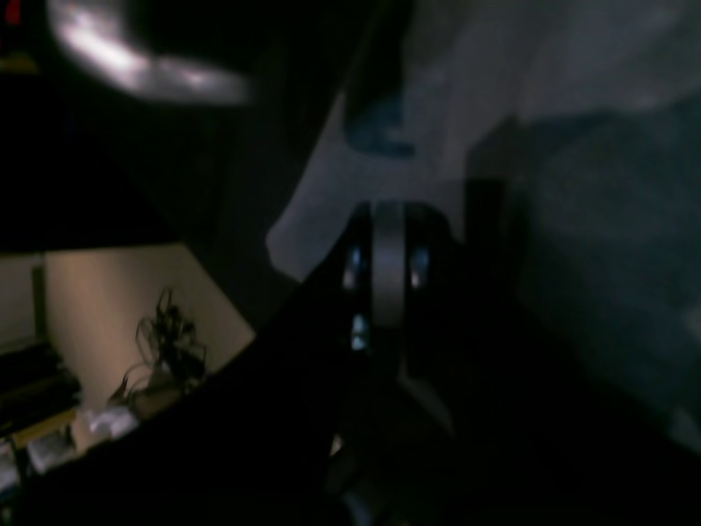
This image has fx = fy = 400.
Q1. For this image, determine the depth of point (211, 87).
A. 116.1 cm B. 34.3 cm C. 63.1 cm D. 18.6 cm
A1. D.

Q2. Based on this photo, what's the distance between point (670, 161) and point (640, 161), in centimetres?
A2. 0.6 cm

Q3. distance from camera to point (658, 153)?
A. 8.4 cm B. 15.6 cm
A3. A.

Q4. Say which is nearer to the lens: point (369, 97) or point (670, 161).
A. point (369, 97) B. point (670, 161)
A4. B.

